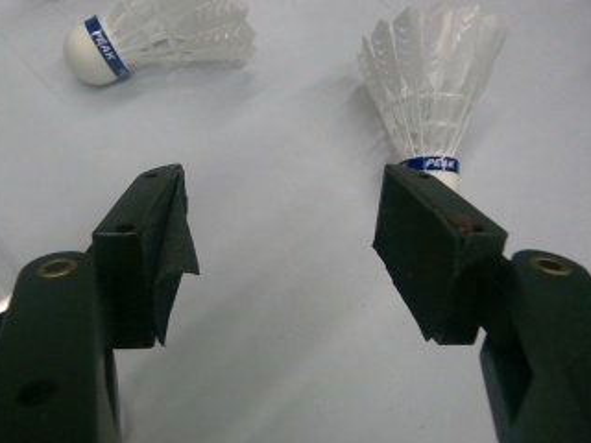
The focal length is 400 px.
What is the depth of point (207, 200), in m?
0.17
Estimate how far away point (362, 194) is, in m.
0.18
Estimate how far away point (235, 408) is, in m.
0.14
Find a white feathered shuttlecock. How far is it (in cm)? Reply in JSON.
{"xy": [427, 58], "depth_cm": 15.9}
